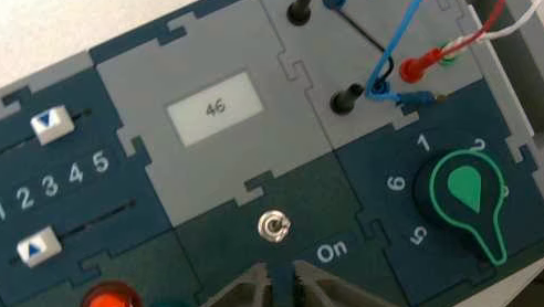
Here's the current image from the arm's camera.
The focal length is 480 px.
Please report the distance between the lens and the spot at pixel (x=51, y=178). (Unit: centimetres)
25.4

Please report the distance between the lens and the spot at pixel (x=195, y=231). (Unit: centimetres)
25.9

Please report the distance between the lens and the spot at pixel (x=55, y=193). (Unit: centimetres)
25.3

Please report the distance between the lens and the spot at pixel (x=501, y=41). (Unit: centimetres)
31.2

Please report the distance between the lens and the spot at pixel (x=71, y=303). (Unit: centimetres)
24.6

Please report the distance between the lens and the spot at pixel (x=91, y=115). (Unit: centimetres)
26.1

